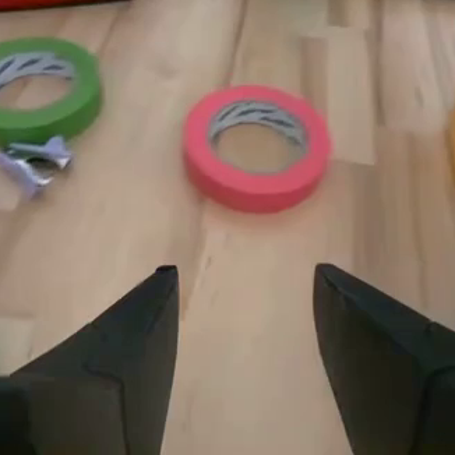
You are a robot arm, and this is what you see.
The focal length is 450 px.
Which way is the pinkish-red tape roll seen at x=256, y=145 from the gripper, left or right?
right

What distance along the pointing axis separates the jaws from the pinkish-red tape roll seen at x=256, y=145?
288 millimeters

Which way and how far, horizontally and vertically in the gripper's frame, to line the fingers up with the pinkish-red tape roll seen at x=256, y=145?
right: 31 millimeters, then down: 32 millimeters

